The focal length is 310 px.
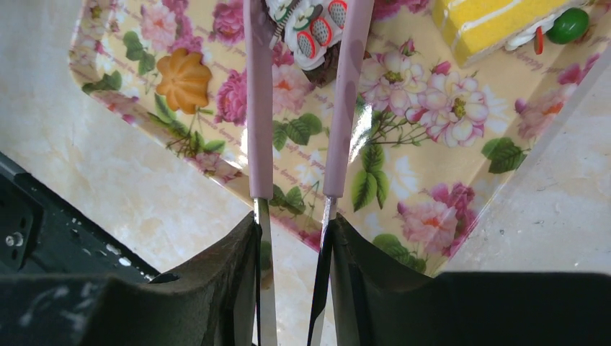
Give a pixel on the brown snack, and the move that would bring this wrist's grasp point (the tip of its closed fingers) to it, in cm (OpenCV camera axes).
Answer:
(310, 37), offset (0.6, -8.4, -0.5)

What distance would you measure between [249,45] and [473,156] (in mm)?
126

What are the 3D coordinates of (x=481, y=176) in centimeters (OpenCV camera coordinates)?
(9.2, 0.1, 16.2)

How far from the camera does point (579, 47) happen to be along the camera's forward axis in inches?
5.53

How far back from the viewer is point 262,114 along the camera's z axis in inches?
5.29

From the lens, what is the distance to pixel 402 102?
0.565ft

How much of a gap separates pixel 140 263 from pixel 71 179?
9.9 cm

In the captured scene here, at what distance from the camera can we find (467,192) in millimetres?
166

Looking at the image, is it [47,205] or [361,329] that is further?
[47,205]

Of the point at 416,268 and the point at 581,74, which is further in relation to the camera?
the point at 416,268

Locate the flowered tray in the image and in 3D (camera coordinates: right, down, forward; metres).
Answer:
[447,209], at (0.079, 0.019, 0.172)

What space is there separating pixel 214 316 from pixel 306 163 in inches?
5.49

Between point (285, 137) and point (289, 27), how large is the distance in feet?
0.227

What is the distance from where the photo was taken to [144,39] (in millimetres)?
225

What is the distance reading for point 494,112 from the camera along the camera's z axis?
15.9 centimetres

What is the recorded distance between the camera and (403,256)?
0.599ft

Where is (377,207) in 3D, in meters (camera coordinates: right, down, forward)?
(0.042, 0.019, 0.184)

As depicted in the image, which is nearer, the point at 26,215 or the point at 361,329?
the point at 361,329

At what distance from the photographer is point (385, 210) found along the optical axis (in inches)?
7.19
